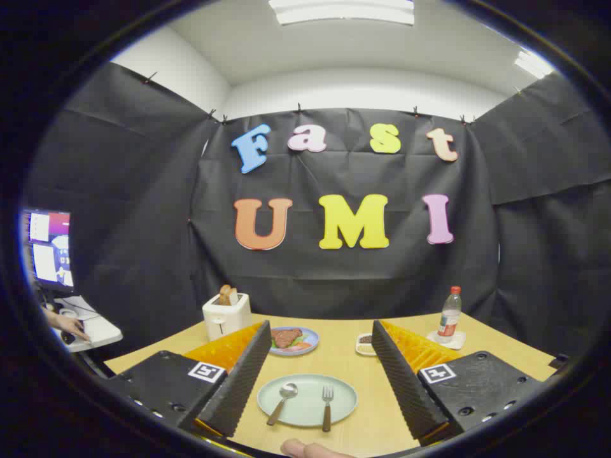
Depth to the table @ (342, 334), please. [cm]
65.9

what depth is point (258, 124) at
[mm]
1121

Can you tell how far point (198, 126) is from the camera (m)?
0.966

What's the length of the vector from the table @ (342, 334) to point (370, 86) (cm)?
178.5

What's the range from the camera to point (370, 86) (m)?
1.109

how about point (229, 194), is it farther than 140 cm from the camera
No

